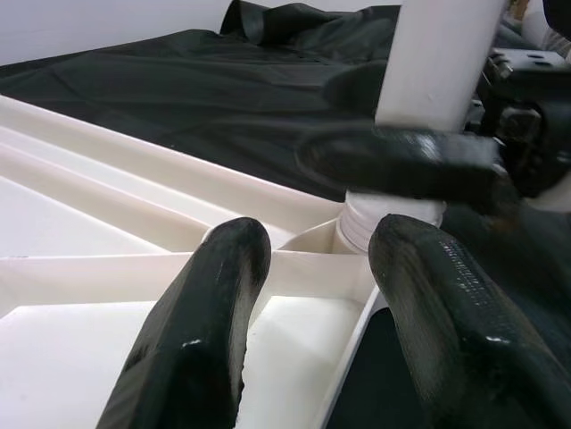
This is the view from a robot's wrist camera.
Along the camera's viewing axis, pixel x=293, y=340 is 17 centimetres out.
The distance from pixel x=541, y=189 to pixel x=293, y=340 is 12 centimetres.
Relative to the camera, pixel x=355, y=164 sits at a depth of 11 centimetres.
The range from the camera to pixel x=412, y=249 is 8 centimetres.
